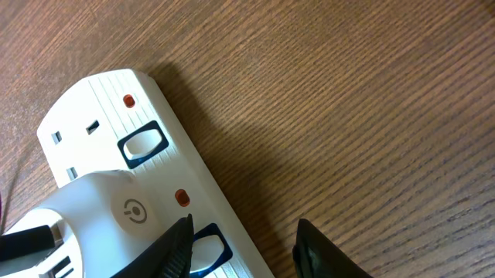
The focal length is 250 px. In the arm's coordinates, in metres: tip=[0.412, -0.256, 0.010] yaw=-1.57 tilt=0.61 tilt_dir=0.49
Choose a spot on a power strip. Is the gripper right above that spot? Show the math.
Power strip: pixel (110, 128)
Where the gripper would land: (259, 218)
Gap right in the image ≈ -0.065 m
Gap up in the image ≈ 0.041 m
Image right, in the arm's axes = (cos(yaw), sin(yaw)) = (cos(-1.57), sin(-1.57)) = (0.001, -1.000)
Image up, in the arm's axes = (-sin(yaw), cos(yaw)) = (1.000, 0.001)
Move = gap right * image right + gap up * image up = -0.065 * (0.001, -1.000) + 0.041 * (1.000, 0.001) = (0.041, 0.065) m
Target = tip + move = (0.412, -0.256) + (0.041, 0.065) = (0.453, -0.191) m
Distance to move = sqrt(0.041^2 + 0.065^2) = 0.077 m
Lined up (within 0.02 m)? 0.077 >= 0.02, so no
